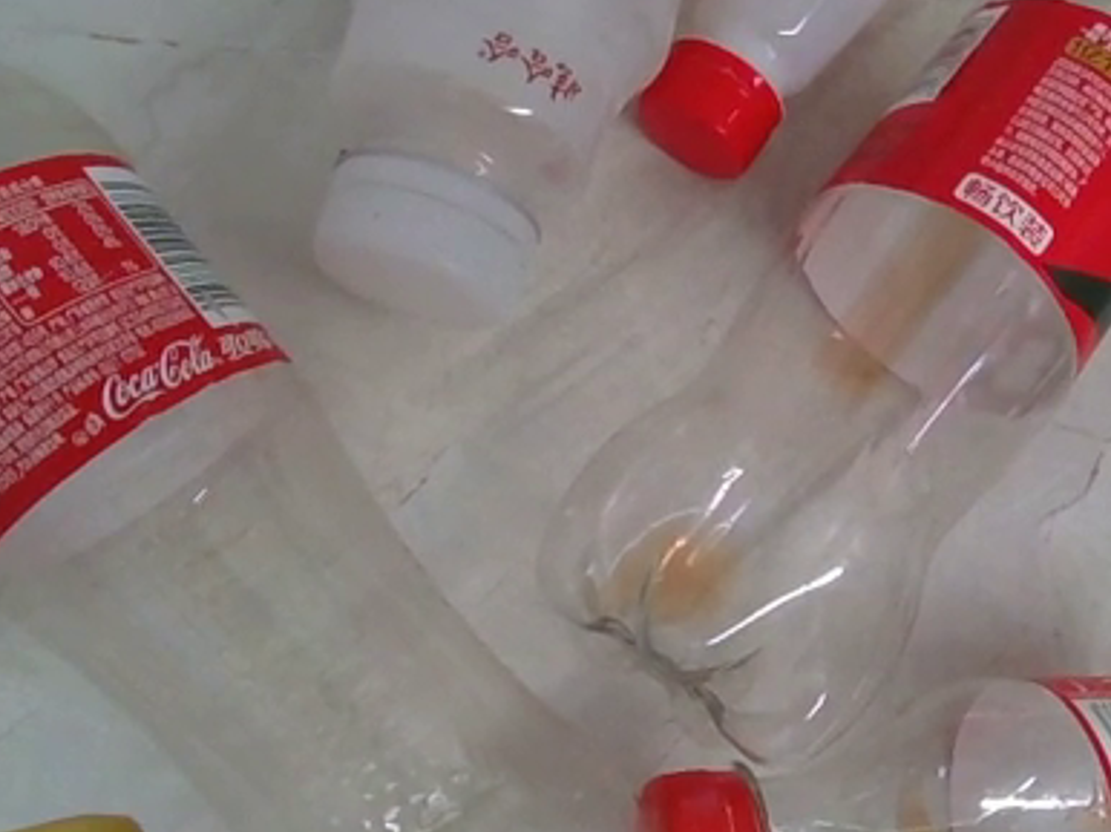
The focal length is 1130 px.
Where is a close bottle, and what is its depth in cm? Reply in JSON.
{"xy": [752, 531], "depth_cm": 21.3}
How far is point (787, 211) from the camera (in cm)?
28.3
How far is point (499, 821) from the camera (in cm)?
19.1
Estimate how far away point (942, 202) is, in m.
0.22
